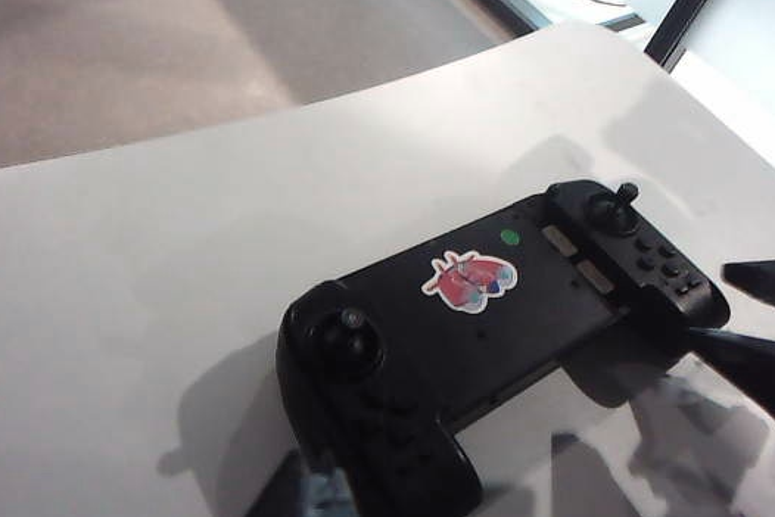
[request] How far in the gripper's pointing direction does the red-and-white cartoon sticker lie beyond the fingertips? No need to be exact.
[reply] 197 millimeters.
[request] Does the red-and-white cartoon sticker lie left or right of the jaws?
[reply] Right.
